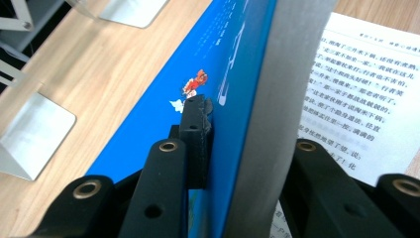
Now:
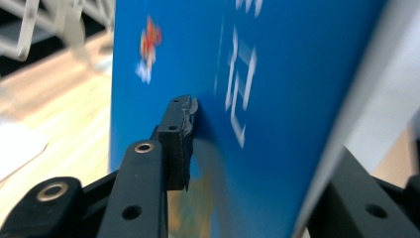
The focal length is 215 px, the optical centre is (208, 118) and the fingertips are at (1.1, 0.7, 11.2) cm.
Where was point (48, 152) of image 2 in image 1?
[77, 126]
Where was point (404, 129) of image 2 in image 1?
out of view
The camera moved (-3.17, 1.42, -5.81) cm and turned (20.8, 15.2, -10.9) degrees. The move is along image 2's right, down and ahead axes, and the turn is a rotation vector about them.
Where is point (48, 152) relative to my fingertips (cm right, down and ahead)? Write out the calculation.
In image 1: (77, 126)
Lens distortion: small
Without the rotation = (77, 126) rotated by (-20.8, -15.2, 10.9) degrees = (-41, 180)
Shift in x = -41 - 48 = -89 px
Pixels from centre = -41 - 208 = -249 px
Depth = (focal length × move right - pixels from centre × move ahead) / shift = (215 × (-3.17) - (-249) × (-5.81)) / (-89) = (-681.55 - 1446.69) / (-89) = -2128.24 / (-89) = 23.9 cm
Right of the camera ≈ -18.1 cm
Down from the camera ≈ 3.8 cm
Offset = (right, down, depth) - fingertips = (-18.1, 3.8, 23.9) - (1.1, 0.7, 11.2) = (-19.2, 3.1, 12.7) cm
Between the fingers? no
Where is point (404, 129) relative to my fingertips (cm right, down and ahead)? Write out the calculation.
In image 1: out of view, so can't triangulate
Depth by eye ≈ 24.0 cm
Right of the camera ≈ 22.1 cm
Down from the camera ≈ 1.2 cm
Offset = (right, down, depth) - fingertips = (22.1, 1.2, 24.0) - (1.1, 0.7, 11.2) = (21.0, 0.5, 12.8) cm
Between the fingers? no
